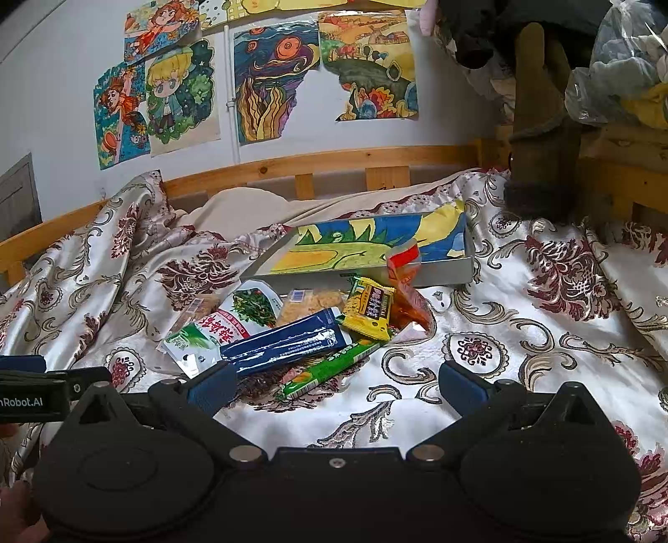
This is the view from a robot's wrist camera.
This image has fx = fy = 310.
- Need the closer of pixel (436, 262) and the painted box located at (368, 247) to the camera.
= pixel (436, 262)
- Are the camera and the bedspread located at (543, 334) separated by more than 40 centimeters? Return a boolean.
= false
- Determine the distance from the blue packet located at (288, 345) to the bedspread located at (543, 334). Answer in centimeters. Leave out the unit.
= 27.3
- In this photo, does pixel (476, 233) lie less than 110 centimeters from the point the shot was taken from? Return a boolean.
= true
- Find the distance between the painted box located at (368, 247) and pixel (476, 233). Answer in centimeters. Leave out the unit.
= 20.0
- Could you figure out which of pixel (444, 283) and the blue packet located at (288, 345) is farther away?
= pixel (444, 283)
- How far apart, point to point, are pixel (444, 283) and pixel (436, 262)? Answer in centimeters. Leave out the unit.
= 3.0
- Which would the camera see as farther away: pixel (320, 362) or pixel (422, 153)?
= pixel (422, 153)
